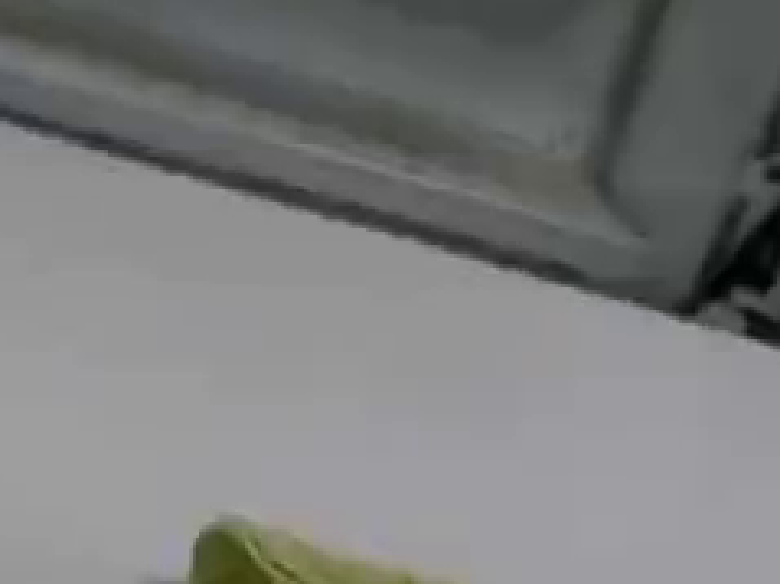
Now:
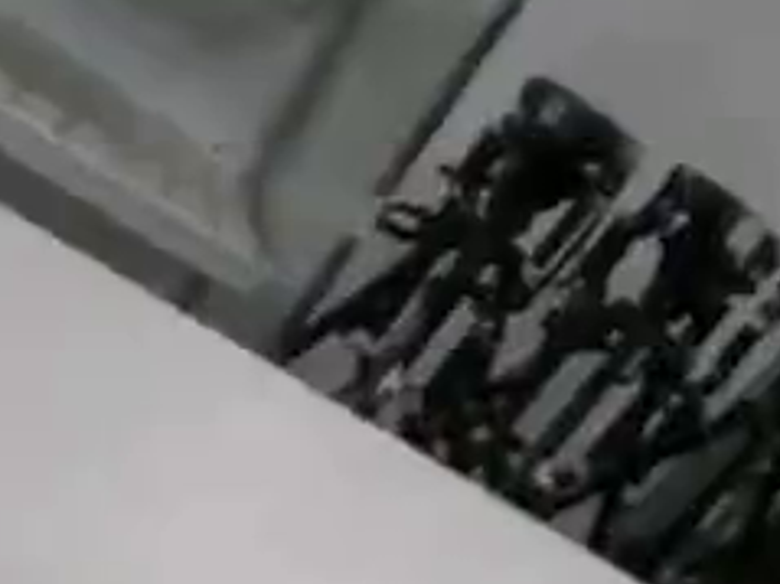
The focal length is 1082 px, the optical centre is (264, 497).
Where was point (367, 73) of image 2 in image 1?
[706, 16]
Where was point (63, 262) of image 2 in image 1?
[500, 285]
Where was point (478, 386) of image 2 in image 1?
out of view
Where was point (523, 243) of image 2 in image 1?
out of view
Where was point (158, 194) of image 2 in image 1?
[516, 202]
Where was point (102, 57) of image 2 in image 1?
[419, 88]
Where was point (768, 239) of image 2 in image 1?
out of view
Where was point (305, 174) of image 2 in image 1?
[661, 140]
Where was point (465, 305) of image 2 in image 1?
out of view
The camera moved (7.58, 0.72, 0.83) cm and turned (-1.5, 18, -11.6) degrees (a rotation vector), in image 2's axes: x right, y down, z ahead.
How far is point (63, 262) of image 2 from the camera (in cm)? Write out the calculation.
Same point in image 1: (500, 285)
Lens distortion: small
Without the rotation = (500, 285) rotated by (1.5, -18, 11.6) degrees = (199, 278)
Parallax in x = 199 - 63 = 136 px
Pixels from centre = 199 - 264 = -65 px
Depth = (focal length × move right - pixels from centre × move ahead) / parallax = (1082 × 7.58 - (-65) × 0.83) / 136 = (8201.56 - (-53.95)) / 136 = 8255.51 / 136 = 60.7 cm
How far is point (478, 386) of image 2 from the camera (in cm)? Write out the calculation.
Same point in image 1: out of view, so can't triangulate
Depth ≈ 121.2 cm
